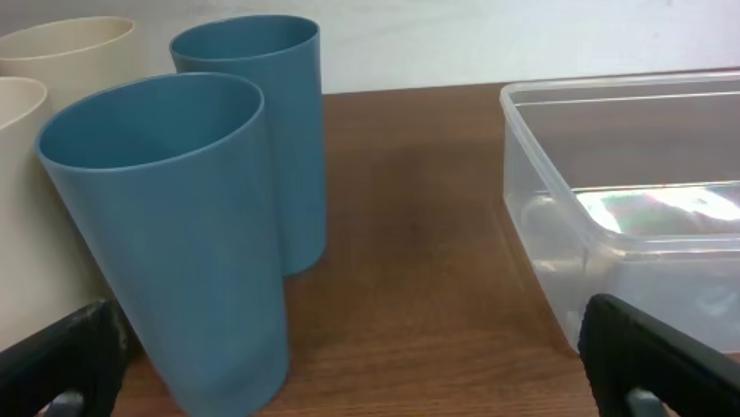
- For someone facing the lens head-on, which arm, left or right, would have to reach across their body to touch the cup at [237, 43]? Answer in JSON.
- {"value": "left"}
- If I add a logo on one half, which half keeps it off the cup at [237, 43], left or right? Answer in JSON.
- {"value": "right"}
- Panning which way, left or right, would bring the container at [665, 166] through the centre of the view before it exits? Answer in JSON.
- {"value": "right"}
